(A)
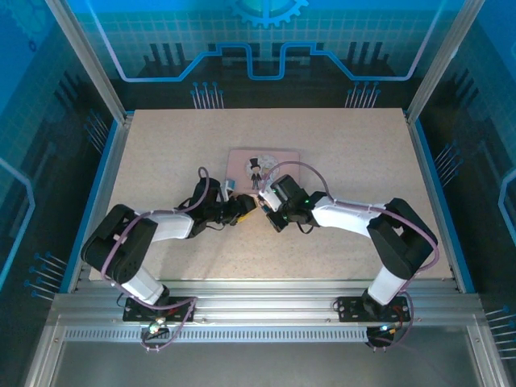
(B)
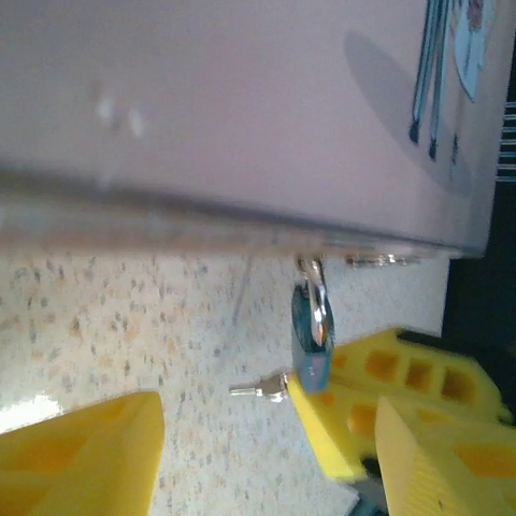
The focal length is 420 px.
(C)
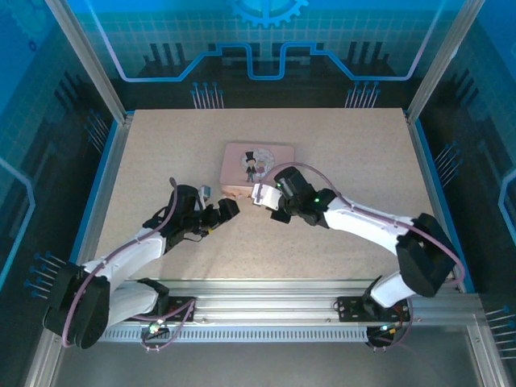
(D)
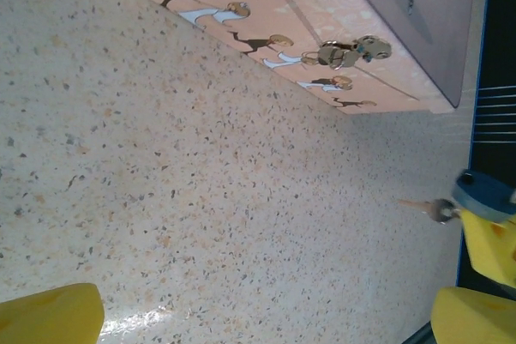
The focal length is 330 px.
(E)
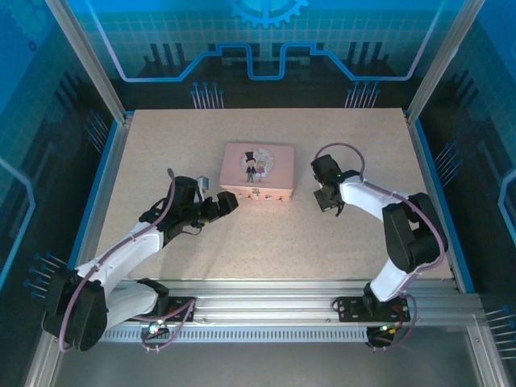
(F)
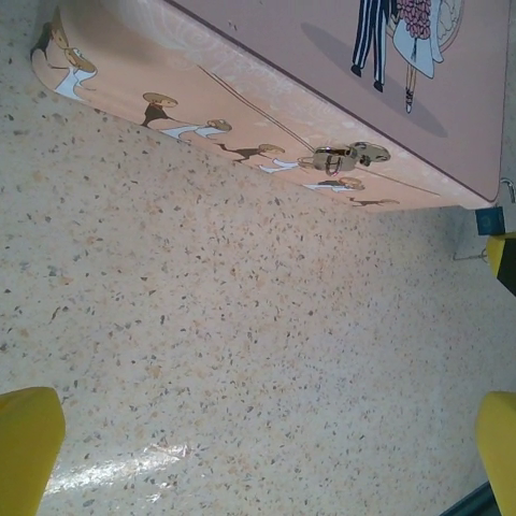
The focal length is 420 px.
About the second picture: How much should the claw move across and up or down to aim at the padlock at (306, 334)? Right 0.4 in and up 0.1 in
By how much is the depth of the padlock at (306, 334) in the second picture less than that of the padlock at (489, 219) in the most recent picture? 9.9 in
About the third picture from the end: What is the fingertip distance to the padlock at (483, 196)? Roughly 4.1 in
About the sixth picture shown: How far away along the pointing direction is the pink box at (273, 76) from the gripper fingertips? Roughly 3.1 in
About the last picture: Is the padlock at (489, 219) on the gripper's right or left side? Right
